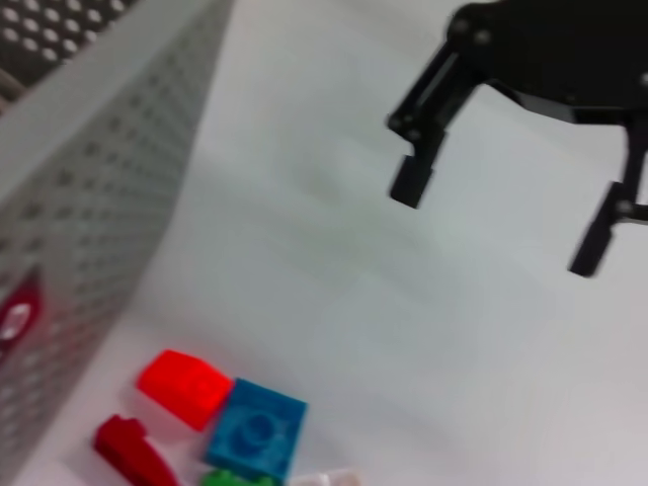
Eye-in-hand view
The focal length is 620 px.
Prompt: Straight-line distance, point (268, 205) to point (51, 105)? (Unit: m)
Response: 0.226 m

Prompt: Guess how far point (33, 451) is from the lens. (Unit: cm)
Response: 20.6 cm

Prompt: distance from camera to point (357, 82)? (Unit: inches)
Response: 16.8 in

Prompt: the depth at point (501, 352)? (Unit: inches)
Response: 12.4 in

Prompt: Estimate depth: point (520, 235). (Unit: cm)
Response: 38.0 cm

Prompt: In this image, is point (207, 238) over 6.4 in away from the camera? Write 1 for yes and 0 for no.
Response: 1

